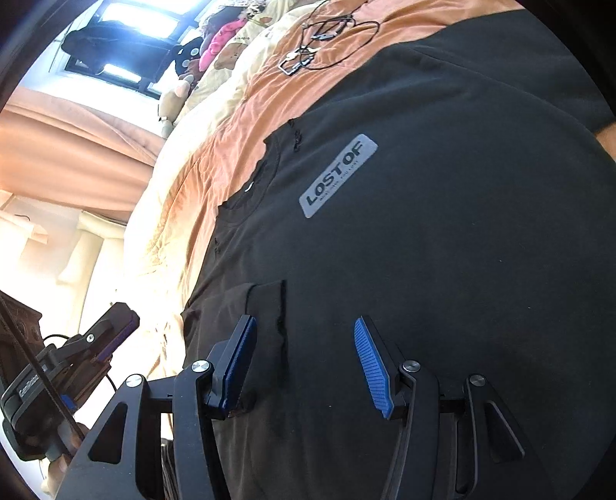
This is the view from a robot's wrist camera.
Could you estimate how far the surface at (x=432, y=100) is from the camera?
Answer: roughly 6.0 inches
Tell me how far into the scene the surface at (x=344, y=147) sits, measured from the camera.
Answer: roughly 8.6 inches
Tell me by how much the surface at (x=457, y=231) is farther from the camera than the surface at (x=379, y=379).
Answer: roughly 2.0 inches
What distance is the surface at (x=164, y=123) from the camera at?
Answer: roughly 40.6 inches
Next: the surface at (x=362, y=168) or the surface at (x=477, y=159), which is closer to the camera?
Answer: the surface at (x=477, y=159)
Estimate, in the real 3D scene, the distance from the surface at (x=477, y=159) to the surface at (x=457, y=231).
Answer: roughly 2.2 inches
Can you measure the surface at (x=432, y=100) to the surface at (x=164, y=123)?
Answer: roughly 55.3 inches
